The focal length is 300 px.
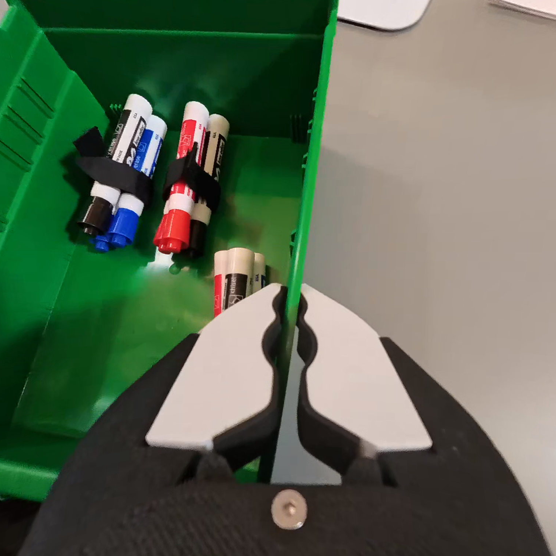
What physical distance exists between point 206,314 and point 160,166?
140 millimetres

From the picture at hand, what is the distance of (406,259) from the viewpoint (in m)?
0.222

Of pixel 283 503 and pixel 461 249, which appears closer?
pixel 283 503

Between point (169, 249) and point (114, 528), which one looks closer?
point (114, 528)

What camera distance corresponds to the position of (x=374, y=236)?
23.1cm

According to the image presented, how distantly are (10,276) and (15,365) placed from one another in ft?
0.203

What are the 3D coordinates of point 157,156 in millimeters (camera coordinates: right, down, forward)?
(-95, -96, 253)

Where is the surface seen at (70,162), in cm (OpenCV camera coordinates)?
(-15.8, -8.7, 24.6)

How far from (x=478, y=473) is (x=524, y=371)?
18.0 centimetres

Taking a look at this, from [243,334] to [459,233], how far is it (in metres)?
0.204

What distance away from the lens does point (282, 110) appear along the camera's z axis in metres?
0.244

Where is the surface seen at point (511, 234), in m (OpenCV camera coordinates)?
(0.176, -0.032, 0.219)

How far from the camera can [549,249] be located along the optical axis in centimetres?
21.1

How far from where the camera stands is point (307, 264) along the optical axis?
0.231 metres

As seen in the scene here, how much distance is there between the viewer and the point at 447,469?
5.6 centimetres

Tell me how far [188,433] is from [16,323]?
0.711ft

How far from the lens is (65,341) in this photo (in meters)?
0.223

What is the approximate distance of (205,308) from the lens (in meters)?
0.219

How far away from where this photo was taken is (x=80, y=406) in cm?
20.4
